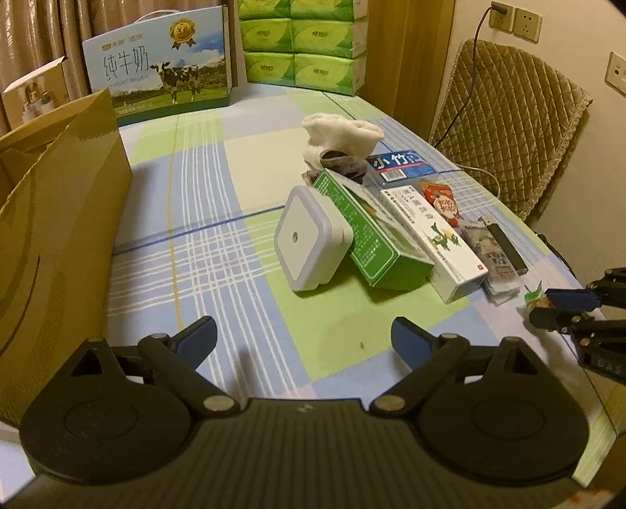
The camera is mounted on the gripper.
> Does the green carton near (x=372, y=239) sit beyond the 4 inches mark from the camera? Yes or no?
Yes
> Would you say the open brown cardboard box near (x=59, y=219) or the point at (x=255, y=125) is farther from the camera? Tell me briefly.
It would be the point at (x=255, y=125).
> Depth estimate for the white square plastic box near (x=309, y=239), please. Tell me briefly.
About 7.9 inches from the camera.
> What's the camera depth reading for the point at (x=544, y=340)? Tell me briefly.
It's roughly 7.3 inches from the lens.
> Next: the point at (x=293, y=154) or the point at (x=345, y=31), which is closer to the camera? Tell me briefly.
The point at (x=293, y=154) is closest.
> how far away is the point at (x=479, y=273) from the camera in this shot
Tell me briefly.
Roughly 8.1 inches from the viewpoint.
